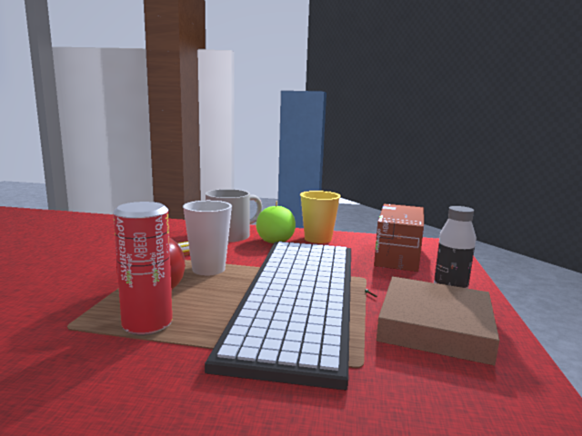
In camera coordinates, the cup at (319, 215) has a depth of 759 mm.
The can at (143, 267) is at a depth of 432 mm.
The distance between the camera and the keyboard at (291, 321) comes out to 465 mm.
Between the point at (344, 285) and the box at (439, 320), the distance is 144 mm.
